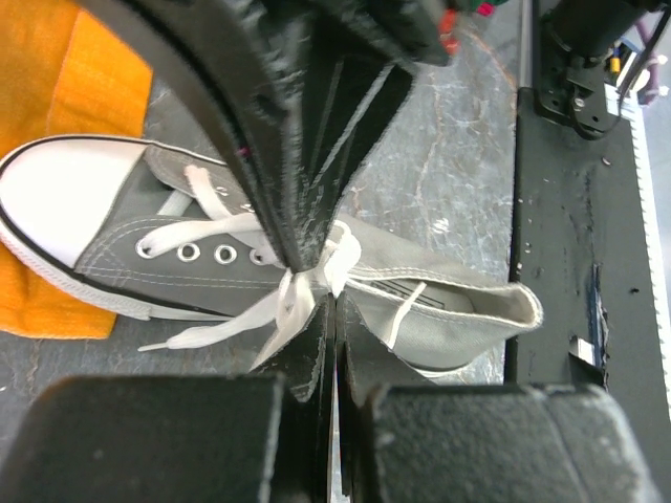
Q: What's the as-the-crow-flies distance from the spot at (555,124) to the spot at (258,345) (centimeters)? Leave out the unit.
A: 30.2
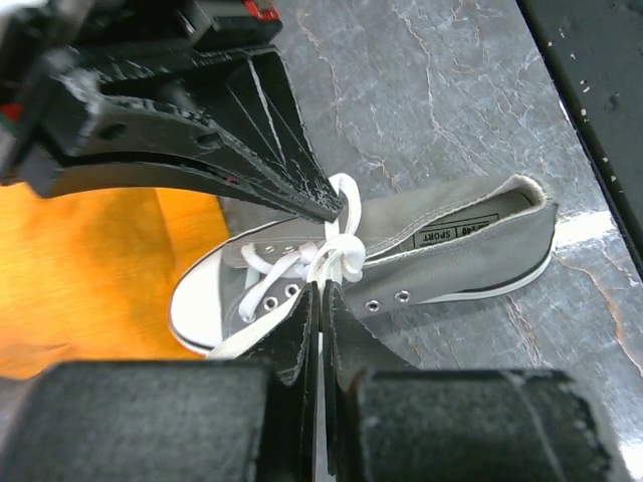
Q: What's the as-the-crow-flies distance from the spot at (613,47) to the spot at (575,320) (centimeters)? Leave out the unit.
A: 16.2
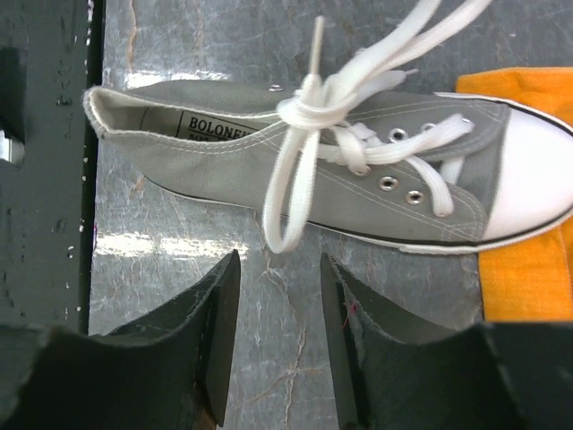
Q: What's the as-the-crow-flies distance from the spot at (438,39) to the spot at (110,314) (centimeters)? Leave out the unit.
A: 23.8
